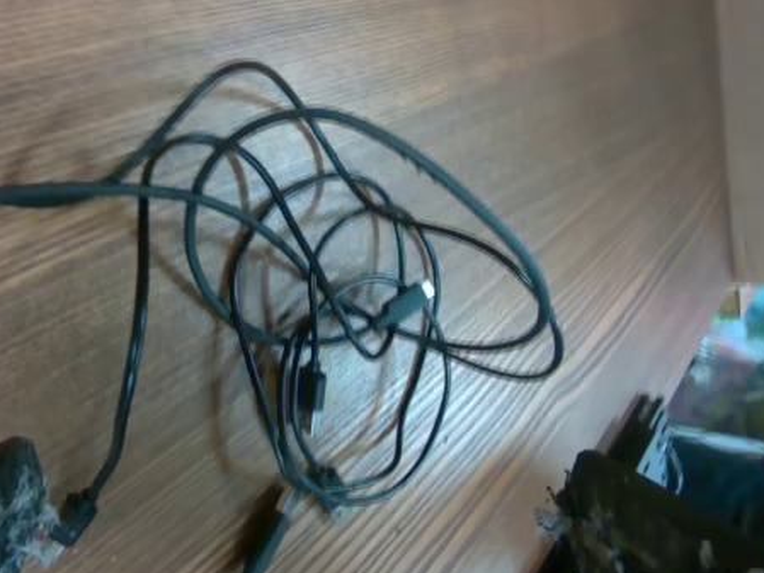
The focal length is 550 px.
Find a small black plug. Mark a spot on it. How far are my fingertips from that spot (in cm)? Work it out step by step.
Where the fingertips would meet: at (307, 472), depth ≈ 9.5 cm
Small black plug: at (79, 507), depth ≈ 18.2 cm
Forward = object depth − fingertip depth = 18.2 − 9.5 = 8.7 cm
Right of the fingertips ≈ -7.7 cm
Down from the fingertips ≈ 4.3 cm
Straight-line distance = √(forward² + right² + down²) = √(8.7² + (-7.7)² + 4.3²) = 12.4 cm
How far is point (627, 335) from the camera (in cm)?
51.4
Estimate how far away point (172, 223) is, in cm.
20.6
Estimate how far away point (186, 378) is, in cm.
21.2
